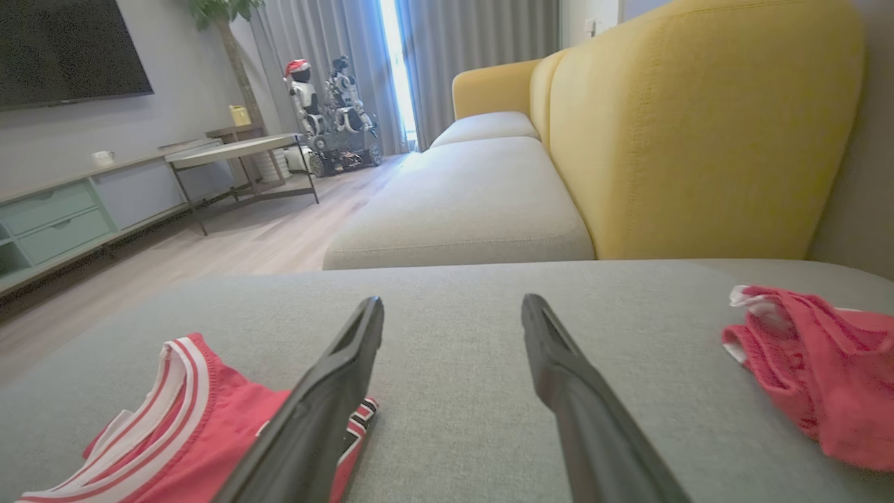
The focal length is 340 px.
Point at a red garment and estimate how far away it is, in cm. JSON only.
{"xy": [818, 346], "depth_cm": 18.7}
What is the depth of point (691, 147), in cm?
46.8
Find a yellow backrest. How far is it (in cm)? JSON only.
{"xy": [702, 98], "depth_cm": 43.8}
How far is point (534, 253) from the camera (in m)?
0.637
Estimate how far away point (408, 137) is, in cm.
375.1
